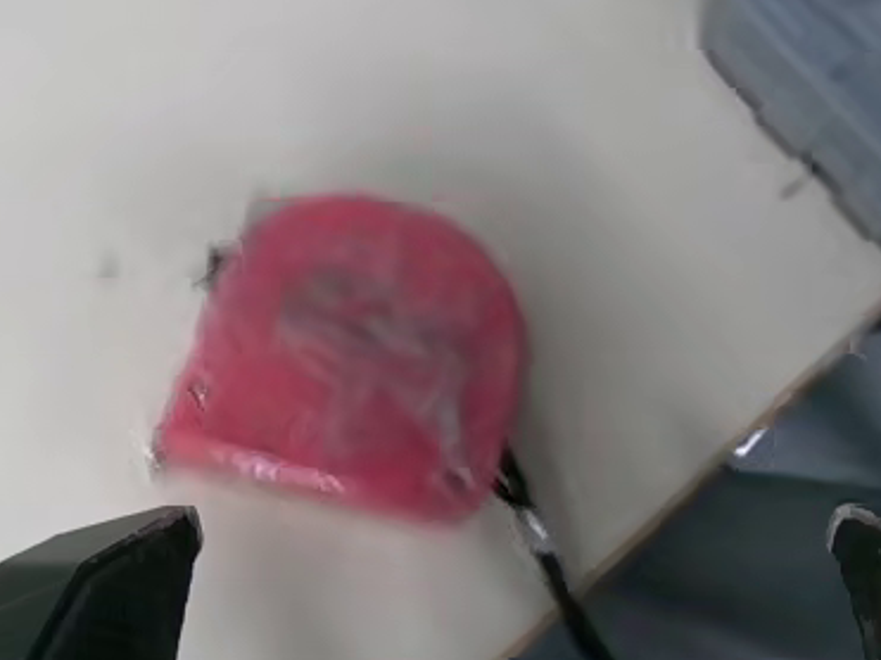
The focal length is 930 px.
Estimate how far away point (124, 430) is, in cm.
16.7
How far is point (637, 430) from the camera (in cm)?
18.6
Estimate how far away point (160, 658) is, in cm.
8.8
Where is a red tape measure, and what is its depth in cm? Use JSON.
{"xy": [352, 362], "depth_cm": 16.2}
